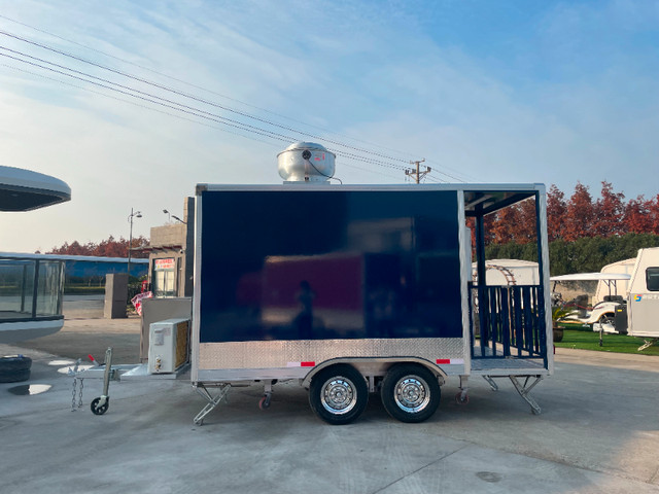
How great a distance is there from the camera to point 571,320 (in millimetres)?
19094

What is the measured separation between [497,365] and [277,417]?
330 cm

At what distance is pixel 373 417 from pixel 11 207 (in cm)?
961

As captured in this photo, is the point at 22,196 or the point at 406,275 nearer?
the point at 406,275

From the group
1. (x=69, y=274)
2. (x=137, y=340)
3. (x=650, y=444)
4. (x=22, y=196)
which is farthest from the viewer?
(x=69, y=274)

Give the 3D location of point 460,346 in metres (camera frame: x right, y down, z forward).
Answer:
(1.80, 1.37, 6.55)

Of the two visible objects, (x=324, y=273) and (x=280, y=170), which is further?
(x=280, y=170)

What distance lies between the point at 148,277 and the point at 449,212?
3149 centimetres

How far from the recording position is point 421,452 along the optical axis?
550cm

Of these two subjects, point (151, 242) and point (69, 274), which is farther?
point (69, 274)

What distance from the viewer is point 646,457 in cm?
540

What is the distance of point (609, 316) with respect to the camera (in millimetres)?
18125

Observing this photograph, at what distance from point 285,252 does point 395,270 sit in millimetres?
1533

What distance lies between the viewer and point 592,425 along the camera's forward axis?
6.64m

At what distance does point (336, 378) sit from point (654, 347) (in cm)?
1280

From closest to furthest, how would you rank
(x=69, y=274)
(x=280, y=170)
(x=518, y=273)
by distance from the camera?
(x=280, y=170) < (x=518, y=273) < (x=69, y=274)

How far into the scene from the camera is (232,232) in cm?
648

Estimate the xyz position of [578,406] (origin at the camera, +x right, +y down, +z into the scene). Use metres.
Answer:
(4.02, 2.57, 7.71)

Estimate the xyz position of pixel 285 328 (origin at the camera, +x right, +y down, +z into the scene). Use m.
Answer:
(-0.59, 1.10, 6.40)

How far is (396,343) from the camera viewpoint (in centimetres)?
649

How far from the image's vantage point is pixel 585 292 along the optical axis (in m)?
29.2

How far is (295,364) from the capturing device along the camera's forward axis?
21.0 feet

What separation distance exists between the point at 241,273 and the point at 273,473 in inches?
101
